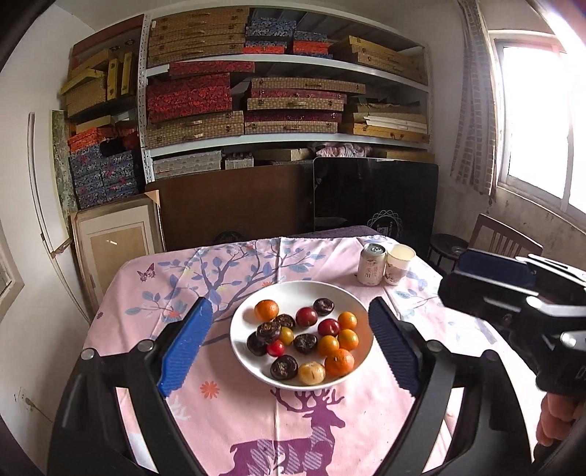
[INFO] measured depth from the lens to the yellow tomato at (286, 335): 0.351 m.
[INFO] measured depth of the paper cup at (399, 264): 0.472 m.
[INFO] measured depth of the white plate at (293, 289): 0.479 m.
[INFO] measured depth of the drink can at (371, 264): 0.487 m.
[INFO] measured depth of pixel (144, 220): 1.033 m.
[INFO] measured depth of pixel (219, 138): 1.056 m.
